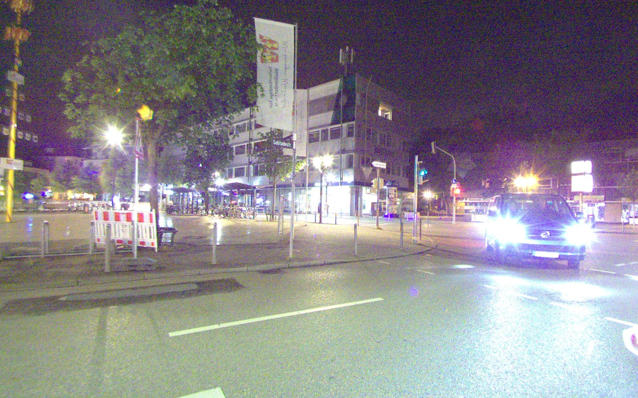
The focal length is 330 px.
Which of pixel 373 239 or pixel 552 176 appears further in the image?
pixel 552 176

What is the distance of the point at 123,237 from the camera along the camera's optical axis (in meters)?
8.99

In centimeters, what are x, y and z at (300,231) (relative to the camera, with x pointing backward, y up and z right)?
(-1466, -141, -83)

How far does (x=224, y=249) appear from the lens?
904 cm

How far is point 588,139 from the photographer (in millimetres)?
44498

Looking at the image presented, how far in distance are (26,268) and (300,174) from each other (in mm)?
37141

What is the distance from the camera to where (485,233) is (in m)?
11.4

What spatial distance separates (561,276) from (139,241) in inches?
396

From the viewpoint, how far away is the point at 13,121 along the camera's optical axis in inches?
735

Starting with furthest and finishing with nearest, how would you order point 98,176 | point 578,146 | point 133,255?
point 98,176 > point 578,146 > point 133,255

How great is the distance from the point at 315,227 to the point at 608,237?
1500cm

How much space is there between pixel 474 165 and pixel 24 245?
5064cm

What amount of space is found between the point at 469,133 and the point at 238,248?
233ft

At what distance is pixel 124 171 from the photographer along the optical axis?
5344cm

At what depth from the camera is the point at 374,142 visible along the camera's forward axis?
41373 mm

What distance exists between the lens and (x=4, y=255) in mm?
7322

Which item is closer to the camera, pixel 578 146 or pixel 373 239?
pixel 373 239

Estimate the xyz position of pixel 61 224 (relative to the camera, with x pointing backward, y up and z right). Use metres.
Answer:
(-15.70, -1.19, -12.24)

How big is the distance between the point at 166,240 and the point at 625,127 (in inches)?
2364

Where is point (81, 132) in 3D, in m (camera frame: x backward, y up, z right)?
(-8.63, 1.68, -6.21)

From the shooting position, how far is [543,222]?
8230 millimetres

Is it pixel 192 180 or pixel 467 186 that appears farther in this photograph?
pixel 467 186

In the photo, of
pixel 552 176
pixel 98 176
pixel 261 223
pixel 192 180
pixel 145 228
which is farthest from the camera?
pixel 98 176
